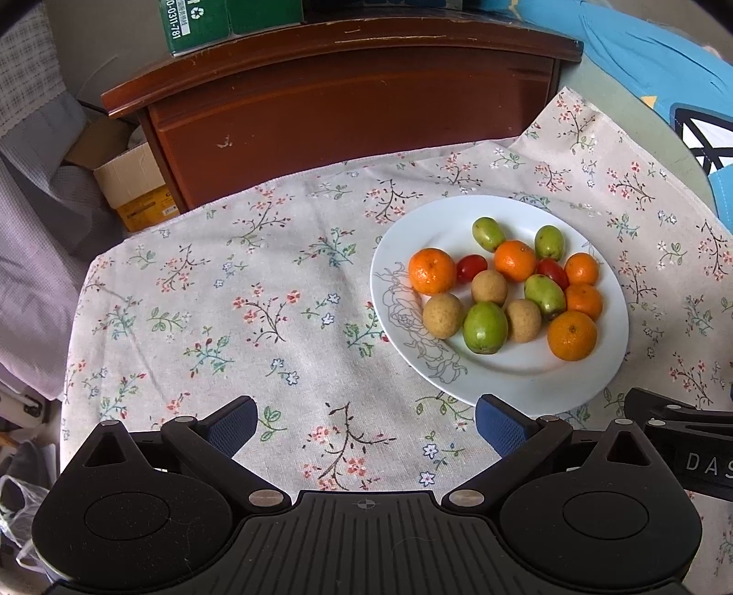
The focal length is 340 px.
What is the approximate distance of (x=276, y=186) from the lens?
1.073 ft

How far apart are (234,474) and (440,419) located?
15.2 cm

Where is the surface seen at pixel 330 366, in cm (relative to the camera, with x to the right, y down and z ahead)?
(-2.4, 3.3, 21.9)

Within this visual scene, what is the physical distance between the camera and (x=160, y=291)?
0.881 ft

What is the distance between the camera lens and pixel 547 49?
0.801ft

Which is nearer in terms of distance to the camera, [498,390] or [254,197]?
[498,390]

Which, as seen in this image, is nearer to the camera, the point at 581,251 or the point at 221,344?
the point at 221,344

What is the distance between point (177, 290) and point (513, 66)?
41.1 centimetres

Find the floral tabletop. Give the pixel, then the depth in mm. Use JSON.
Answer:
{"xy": [257, 321], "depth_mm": 246}

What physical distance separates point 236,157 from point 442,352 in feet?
0.868

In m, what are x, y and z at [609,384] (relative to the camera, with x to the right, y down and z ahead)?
(0.174, 0.049, 0.197)

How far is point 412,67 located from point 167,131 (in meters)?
0.238

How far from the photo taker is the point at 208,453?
78 mm

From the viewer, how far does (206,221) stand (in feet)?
1.016

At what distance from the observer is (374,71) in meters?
0.258

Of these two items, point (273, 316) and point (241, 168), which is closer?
point (273, 316)

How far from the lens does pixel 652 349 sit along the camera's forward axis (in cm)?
20.6

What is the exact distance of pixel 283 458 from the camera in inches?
7.40
